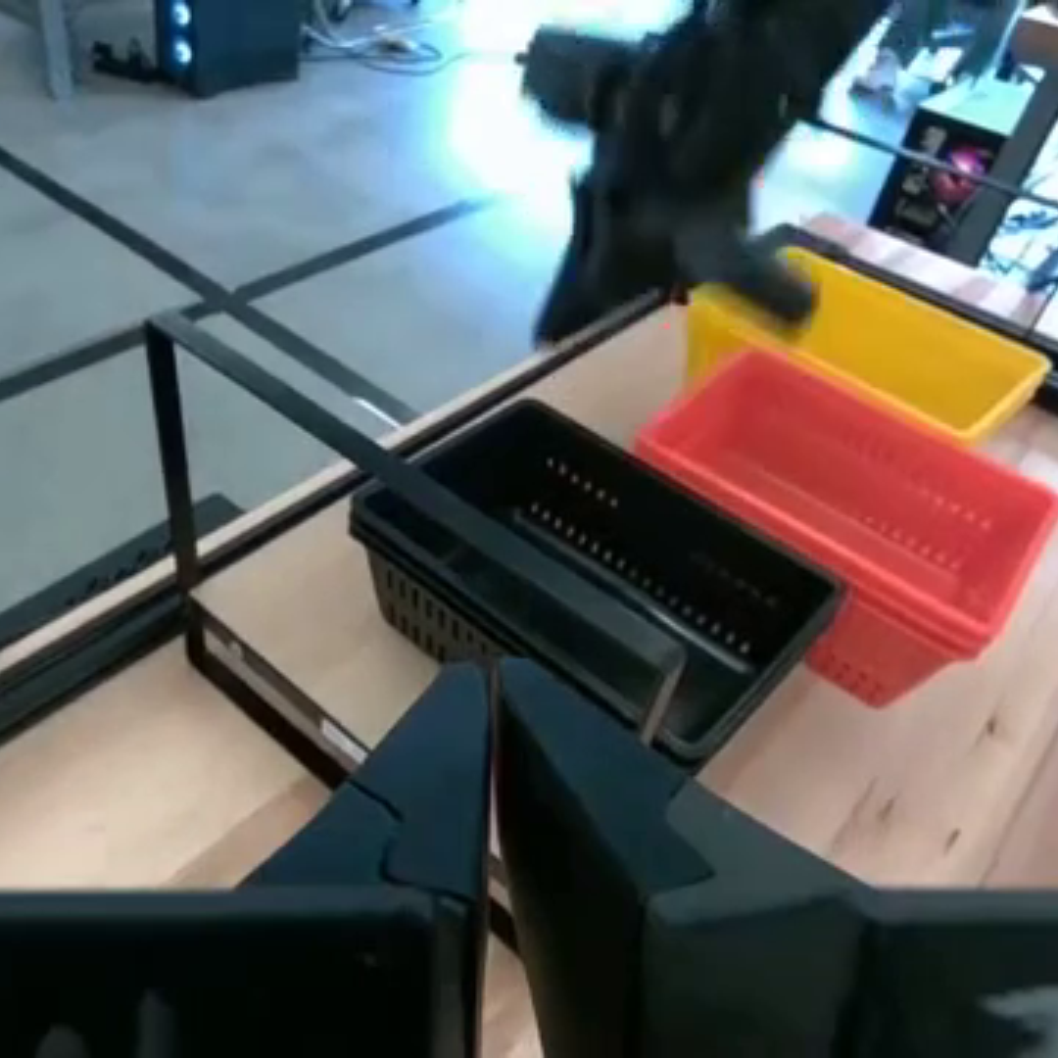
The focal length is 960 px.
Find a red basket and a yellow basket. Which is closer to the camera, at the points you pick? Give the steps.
Red basket: at (906, 512), depth ≈ 44.0 cm
Yellow basket: at (947, 371), depth ≈ 51.5 cm
Depths: 44.0 < 51.5
Answer: red basket
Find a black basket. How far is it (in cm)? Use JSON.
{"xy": [730, 592], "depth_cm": 38.7}
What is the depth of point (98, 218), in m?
2.62
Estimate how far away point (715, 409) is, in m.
0.46
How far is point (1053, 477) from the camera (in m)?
0.62
